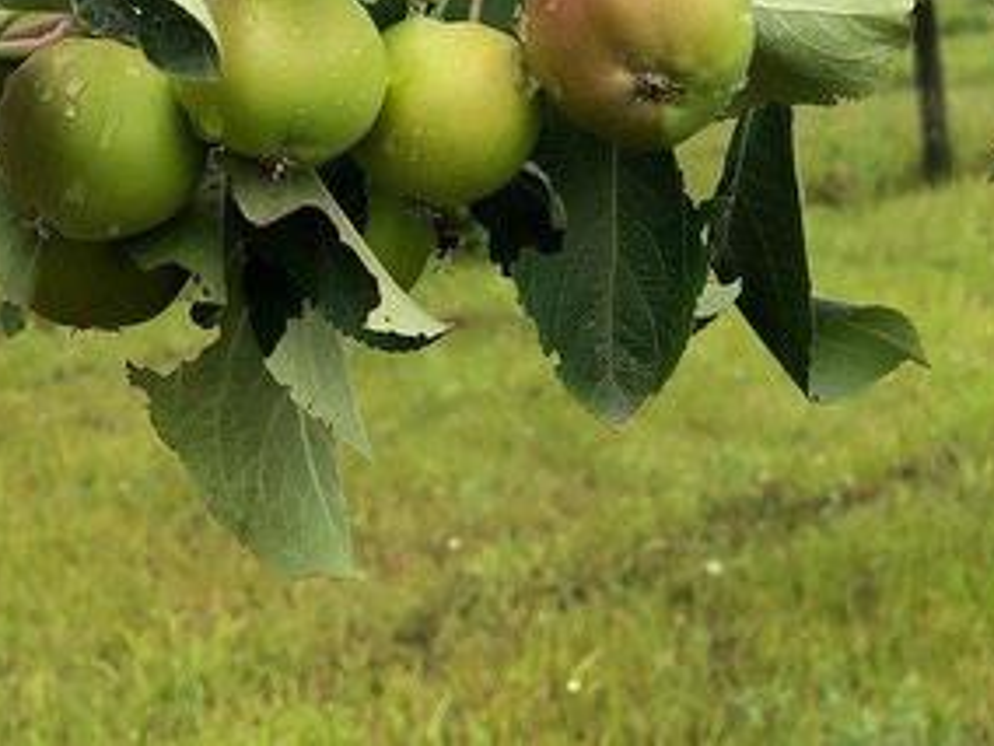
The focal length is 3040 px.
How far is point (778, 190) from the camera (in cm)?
91.8
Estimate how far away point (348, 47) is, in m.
0.738
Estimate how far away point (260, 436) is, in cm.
81.8
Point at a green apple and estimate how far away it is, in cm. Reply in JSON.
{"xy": [638, 26], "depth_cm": 74.2}
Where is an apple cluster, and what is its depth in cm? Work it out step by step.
Location: (365, 103)
Edge pixels: (8, 187), (743, 5)
Size in the image = √((743 − 8)² + (187 − 5)²) = 757 px
Actual size ≈ 18.8 cm
Distance = focal length × actual size / size in the image = 3040 × 18.8 / 757 = 75.5 cm
